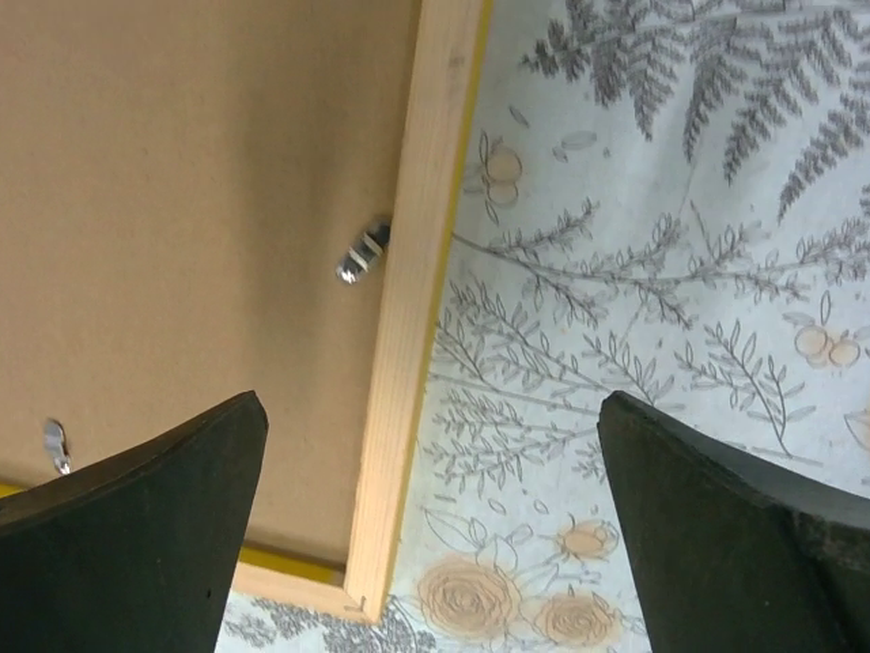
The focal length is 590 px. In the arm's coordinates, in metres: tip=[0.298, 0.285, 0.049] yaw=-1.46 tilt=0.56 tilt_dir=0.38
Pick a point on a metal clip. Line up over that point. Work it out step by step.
Metal clip: pixel (359, 255)
Spot straight below the gripper: (455, 343)
Offset right in the image ≈ -0.028 m
Offset up in the image ≈ 0.030 m
Image right, in the arm's axes = (cos(yaw), sin(yaw)) = (cos(-1.46), sin(-1.46)) = (0.111, -0.994)
Image up, in the arm's axes = (-sin(yaw), cos(yaw)) = (0.994, 0.111)
Move = offset right × image right + offset up × image up = -0.028 × (0.111, -0.994) + 0.030 × (0.994, 0.111) = (0.027, 0.031) m
Target = tip + move = (0.298, 0.285) + (0.027, 0.031) = (0.325, 0.316) m
Distance to move = √(0.027² + 0.031²) = 0.041 m
Lined up already (within 0.02 m)? 0.041 ≥ 0.02, so no
